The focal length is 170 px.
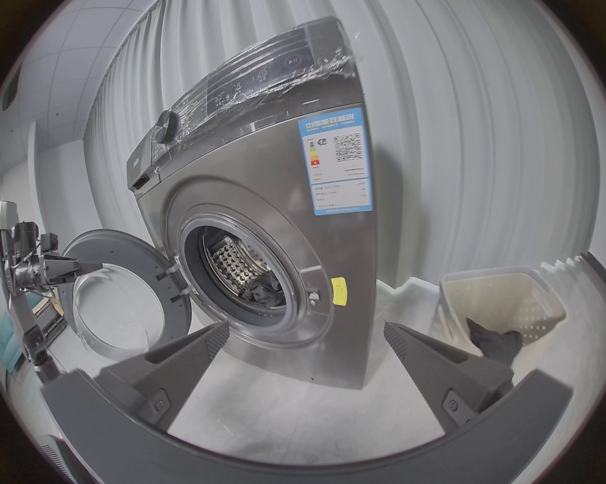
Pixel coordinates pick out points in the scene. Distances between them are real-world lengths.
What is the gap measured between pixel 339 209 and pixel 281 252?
0.118 metres

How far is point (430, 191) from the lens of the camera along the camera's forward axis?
0.611m

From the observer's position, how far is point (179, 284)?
404mm

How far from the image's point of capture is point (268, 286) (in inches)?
20.22

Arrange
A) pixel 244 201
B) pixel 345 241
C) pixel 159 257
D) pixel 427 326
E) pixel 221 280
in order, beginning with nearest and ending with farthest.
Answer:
1. pixel 345 241
2. pixel 244 201
3. pixel 159 257
4. pixel 221 280
5. pixel 427 326

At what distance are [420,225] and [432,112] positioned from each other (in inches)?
20.05

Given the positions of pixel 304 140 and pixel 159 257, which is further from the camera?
pixel 159 257

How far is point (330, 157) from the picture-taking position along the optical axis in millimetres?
165

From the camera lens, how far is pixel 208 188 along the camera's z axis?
0.246 meters

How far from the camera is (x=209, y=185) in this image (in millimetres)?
241

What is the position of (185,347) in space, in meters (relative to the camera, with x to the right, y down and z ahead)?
(-0.052, 0.046, 0.056)

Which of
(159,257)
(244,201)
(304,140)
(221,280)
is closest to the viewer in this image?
(304,140)

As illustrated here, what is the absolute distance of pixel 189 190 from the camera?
264mm

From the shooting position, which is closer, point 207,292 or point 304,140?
point 304,140

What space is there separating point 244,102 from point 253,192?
115mm

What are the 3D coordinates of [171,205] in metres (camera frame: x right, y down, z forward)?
(-0.289, -0.079, 0.304)

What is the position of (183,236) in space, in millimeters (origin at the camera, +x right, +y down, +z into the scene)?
(-272, -11, 328)

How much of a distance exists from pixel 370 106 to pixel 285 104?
24.59 inches

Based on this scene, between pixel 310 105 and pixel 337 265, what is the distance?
7.75 inches

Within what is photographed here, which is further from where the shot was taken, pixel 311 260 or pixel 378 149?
pixel 378 149

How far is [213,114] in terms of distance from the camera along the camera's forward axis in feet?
0.551

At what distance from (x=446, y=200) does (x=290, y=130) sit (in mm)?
764

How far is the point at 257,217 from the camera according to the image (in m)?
0.242
